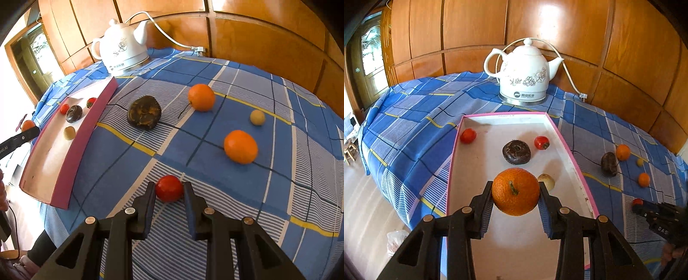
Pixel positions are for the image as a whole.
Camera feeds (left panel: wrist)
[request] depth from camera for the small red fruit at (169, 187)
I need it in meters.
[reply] 0.111 meters.
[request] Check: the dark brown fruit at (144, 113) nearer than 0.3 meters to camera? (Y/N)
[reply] Y.
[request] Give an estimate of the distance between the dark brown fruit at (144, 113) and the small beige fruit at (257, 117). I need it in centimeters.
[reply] 15.8 centimeters.
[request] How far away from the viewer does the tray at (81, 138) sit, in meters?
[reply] 0.170 meters.
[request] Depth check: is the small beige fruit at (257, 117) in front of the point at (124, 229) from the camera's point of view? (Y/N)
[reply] N.
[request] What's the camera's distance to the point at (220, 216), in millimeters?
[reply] 72 millimeters.
